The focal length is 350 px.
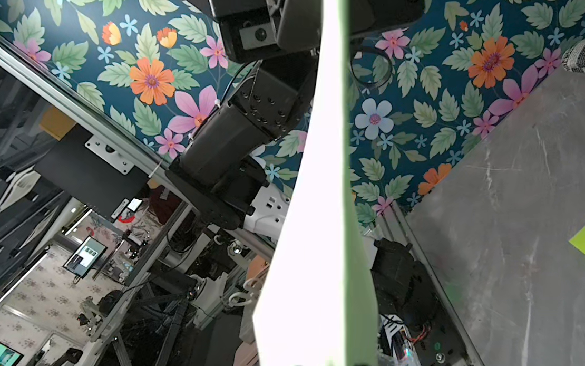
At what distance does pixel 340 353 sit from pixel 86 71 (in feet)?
2.660

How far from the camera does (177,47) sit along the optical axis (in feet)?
2.375

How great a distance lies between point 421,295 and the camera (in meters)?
0.549

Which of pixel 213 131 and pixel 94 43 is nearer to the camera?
pixel 213 131

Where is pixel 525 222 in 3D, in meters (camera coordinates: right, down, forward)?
(0.364, 0.058, 0.524)

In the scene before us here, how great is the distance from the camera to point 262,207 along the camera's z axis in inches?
19.68

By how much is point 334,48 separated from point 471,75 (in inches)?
31.28

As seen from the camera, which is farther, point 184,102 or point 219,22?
point 184,102

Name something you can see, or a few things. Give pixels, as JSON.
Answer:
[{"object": "paper", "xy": [329, 204]}]

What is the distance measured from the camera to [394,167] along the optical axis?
0.834m

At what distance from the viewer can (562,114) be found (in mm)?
590

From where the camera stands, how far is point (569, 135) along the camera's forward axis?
55.3cm

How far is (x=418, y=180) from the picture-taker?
2.765 feet

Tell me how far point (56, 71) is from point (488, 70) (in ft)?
2.910

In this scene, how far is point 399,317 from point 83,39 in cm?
74.6

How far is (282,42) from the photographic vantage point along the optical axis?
16.4 centimetres

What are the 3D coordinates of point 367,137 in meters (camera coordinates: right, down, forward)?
(0.178, -0.098, 0.806)

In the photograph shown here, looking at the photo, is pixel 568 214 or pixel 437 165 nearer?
pixel 568 214
